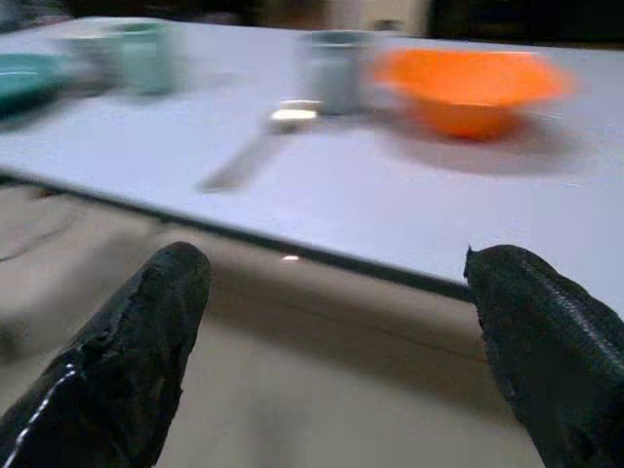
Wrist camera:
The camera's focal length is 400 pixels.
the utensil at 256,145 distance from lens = 44 centimetres
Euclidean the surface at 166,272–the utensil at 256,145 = 38 centimetres
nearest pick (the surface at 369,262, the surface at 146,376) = the surface at 146,376
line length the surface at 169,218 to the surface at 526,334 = 32 centimetres
